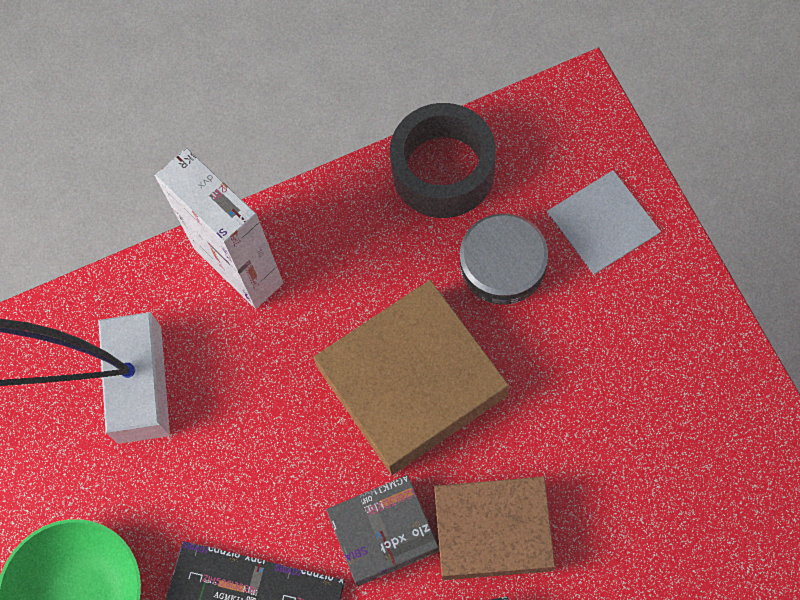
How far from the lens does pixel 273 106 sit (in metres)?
2.330

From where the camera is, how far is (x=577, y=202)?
129.6 cm

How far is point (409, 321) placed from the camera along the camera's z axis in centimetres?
122.5

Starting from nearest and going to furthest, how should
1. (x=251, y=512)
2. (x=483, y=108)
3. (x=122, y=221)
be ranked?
(x=251, y=512) < (x=483, y=108) < (x=122, y=221)

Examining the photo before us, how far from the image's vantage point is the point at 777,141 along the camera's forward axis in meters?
2.255

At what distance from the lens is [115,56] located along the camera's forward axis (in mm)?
2382

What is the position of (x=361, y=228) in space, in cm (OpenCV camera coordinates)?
(-3.9, -7.2, 130.2)

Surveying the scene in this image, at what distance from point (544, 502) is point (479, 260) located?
0.785ft

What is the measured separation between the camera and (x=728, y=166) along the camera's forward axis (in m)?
2.244

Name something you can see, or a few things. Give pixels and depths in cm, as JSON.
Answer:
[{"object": "can", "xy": [503, 258], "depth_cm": 124.6}, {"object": "box", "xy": [220, 227], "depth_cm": 111.9}]

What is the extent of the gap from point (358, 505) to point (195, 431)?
179 mm

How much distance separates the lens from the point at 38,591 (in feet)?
3.907

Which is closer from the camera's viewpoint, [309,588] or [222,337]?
[309,588]

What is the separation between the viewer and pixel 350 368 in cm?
121.2

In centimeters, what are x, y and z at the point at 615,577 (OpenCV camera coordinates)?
(19.5, 25.1, 117.4)

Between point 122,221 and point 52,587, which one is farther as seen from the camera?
point 122,221

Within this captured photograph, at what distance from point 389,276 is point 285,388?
0.496ft

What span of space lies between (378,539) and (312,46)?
138.3cm
